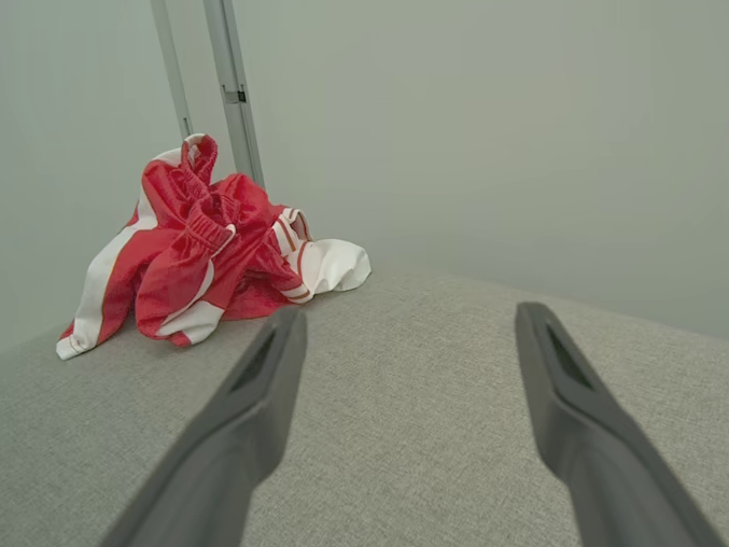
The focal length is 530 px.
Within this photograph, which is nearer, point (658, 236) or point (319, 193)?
point (658, 236)

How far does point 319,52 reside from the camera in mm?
878

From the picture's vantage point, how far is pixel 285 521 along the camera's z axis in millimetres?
267

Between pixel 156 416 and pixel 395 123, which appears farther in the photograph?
pixel 395 123

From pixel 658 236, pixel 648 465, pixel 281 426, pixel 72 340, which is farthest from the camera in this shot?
pixel 658 236

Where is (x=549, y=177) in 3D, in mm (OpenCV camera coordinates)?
(251, -130, 706)

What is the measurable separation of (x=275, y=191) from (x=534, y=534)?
92.0cm

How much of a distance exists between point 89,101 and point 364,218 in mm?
469

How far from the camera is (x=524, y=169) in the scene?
0.725 metres

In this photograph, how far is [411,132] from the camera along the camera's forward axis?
32.46 inches

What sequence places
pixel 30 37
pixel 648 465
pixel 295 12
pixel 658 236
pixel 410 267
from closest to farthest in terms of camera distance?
pixel 648 465 < pixel 410 267 < pixel 658 236 < pixel 30 37 < pixel 295 12

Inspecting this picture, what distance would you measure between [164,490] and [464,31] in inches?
29.43

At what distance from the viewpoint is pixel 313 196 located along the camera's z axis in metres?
1.017

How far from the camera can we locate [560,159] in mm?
689

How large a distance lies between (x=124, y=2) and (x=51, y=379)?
0.679 meters

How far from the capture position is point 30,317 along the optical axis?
2.651ft

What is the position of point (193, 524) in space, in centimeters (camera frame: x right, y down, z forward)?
(-2.1, 3.1, 6.6)

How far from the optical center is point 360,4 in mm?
797

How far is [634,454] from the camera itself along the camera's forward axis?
0.231 ft

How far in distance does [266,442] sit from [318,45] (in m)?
0.886

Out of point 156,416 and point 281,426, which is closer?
point 281,426

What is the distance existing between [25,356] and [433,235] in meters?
0.589

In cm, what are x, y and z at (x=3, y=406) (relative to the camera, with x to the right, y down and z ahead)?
(-26.3, 9.7, 39.4)
